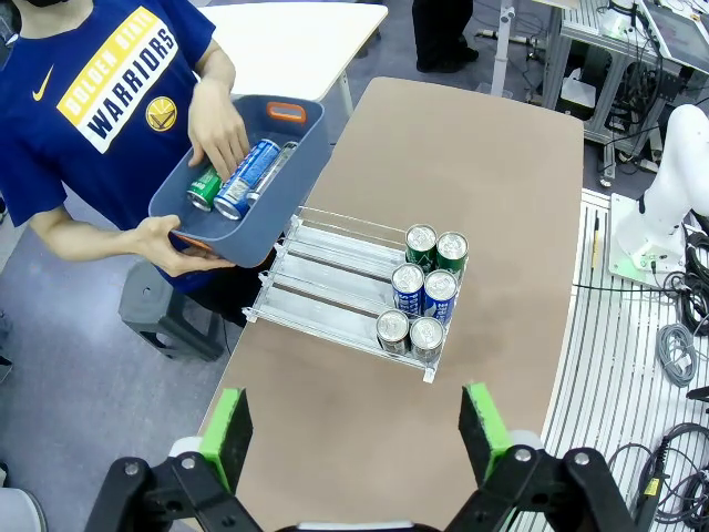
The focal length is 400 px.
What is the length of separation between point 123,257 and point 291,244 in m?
1.687

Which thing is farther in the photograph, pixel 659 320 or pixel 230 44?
pixel 230 44

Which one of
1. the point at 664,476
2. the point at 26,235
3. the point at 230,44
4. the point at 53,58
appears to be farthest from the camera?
the point at 26,235

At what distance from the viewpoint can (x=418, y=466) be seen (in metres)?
0.621

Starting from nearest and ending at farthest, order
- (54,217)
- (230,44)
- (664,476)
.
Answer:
(54,217), (664,476), (230,44)

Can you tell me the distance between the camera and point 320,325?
0.747m

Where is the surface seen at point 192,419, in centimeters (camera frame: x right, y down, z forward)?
(-73.0, 66.7, 159.0)

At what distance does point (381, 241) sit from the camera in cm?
81.1

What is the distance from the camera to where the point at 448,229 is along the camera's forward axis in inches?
31.61

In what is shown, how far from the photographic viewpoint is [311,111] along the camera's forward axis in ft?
1.998

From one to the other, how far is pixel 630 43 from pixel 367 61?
1707mm

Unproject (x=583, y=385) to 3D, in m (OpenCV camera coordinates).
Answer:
(0.495, 0.252, 0.750)

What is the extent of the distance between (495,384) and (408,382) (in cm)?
15.8

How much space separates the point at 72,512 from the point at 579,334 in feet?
7.615

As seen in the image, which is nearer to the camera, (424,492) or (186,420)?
(424,492)

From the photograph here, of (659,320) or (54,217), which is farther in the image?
(659,320)

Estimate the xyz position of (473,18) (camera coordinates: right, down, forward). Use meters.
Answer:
(0.916, -1.960, 2.602)

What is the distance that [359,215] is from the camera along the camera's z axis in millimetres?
847

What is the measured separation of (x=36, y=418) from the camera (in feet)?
5.381

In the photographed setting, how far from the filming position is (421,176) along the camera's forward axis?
869 millimetres

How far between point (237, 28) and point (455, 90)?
3.053 feet

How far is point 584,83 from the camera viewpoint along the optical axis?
1.780 meters

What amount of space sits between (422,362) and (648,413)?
0.567 metres
